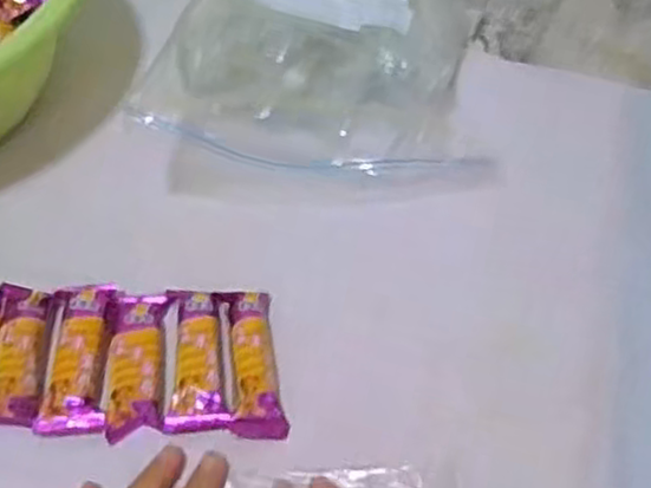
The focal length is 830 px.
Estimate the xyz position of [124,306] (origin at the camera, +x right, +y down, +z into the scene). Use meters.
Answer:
(-0.112, 0.035, 0.469)

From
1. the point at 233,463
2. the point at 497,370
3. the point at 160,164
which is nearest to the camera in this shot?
the point at 233,463

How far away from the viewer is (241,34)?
565 millimetres

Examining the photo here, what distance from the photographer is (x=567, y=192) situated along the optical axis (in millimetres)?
548

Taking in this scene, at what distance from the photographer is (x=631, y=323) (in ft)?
1.62

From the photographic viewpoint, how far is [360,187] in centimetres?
55.6

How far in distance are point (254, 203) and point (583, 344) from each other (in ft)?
0.74

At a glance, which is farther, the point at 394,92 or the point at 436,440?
the point at 394,92

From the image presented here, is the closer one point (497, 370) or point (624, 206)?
point (497, 370)

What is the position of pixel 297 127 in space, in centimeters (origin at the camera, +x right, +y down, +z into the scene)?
(-1.9, -8.0, 56.5)

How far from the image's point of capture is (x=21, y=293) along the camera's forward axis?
1.545 feet

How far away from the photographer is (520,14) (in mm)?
659

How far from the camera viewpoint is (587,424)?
445 mm

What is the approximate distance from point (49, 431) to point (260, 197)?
0.20 m

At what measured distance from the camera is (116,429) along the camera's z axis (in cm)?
42.4

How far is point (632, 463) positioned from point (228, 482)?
0.695 ft

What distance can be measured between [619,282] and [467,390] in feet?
0.43

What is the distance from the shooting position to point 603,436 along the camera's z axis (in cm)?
44.2

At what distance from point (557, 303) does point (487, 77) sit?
20.3 cm

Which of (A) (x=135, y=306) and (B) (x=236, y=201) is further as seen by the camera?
(B) (x=236, y=201)

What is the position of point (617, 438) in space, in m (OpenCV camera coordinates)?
(0.158, 0.105, 0.443)

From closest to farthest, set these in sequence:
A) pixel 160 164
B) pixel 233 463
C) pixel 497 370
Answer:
pixel 233 463, pixel 497 370, pixel 160 164

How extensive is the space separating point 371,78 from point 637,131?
0.704ft
